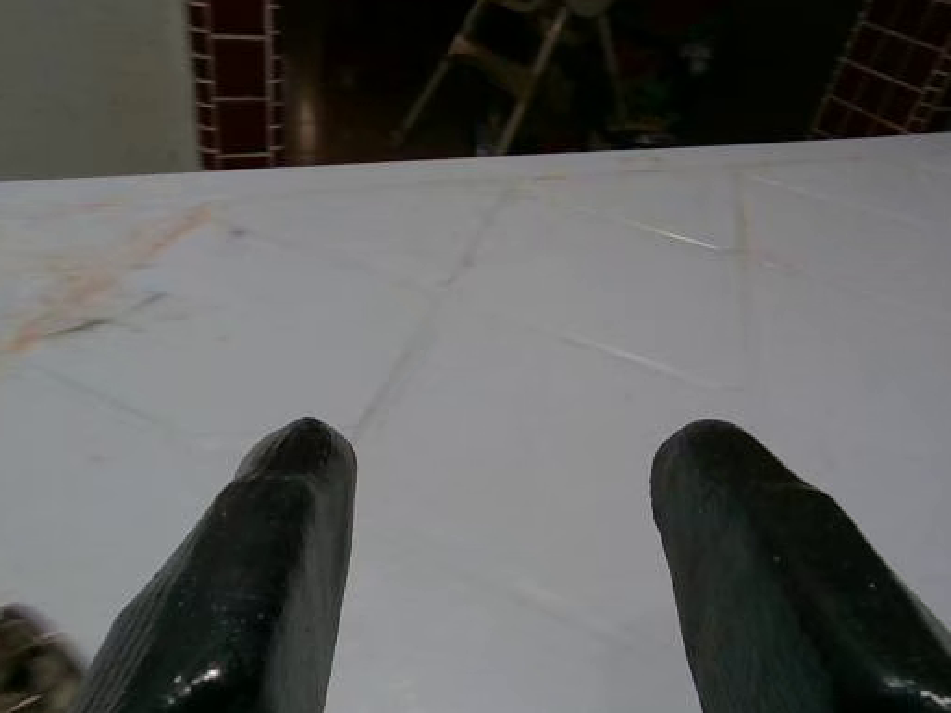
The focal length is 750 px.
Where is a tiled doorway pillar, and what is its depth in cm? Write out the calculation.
Pixel: (232, 26)
Edges: (195, 82), (282, 80)
Span in the image = √((282 − 195)² + (82 − 80)²) = 87 px
True span ≈ 7.4 cm
Distance = focal length × true span ÷ span in the image = 750 × 7.4 ÷ 87 = 63.8 cm
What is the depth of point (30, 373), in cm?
21.8
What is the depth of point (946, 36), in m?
0.967
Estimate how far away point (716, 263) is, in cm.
34.1
